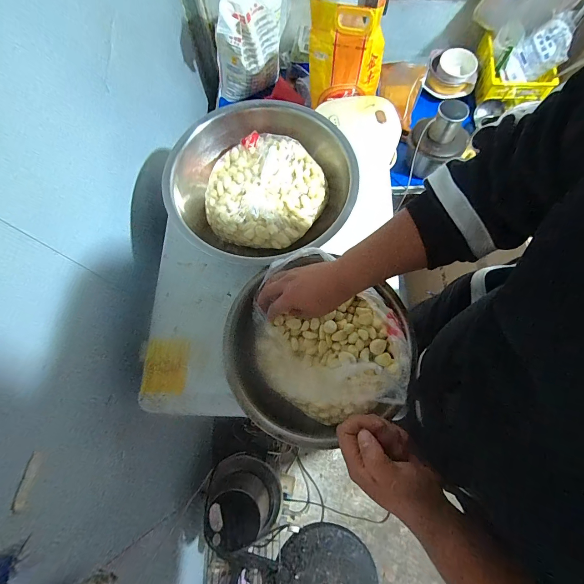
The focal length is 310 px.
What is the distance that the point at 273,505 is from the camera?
99.3 centimetres

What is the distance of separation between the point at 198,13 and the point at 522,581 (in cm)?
158.0

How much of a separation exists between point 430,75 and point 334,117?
0.533 metres

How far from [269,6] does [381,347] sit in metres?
1.115

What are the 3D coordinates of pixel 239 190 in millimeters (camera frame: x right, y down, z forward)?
(-105, -204, 628)

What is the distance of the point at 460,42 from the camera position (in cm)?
124.7

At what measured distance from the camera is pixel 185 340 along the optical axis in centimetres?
63.6

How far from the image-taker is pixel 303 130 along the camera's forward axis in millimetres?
724

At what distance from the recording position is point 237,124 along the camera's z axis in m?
0.721

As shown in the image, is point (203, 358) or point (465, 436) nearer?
point (465, 436)

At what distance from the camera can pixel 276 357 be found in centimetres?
54.5

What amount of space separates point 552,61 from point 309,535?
6.322ft

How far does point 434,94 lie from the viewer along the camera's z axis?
1202mm

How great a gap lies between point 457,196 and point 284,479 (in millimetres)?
1321

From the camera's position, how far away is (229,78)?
3.803 ft

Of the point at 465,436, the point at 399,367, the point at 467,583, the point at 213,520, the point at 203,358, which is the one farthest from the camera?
the point at 213,520

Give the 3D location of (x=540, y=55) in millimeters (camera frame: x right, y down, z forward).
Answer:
(852, -812, 1087)

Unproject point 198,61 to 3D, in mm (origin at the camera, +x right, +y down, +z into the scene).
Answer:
(-347, -858, 1172)

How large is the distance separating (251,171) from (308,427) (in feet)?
1.656

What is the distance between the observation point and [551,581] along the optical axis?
0.261 metres

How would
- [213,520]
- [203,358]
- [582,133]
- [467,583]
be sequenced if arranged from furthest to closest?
1. [213,520]
2. [203,358]
3. [467,583]
4. [582,133]

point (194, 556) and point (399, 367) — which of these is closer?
point (399, 367)

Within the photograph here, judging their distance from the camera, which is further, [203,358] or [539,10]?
[539,10]
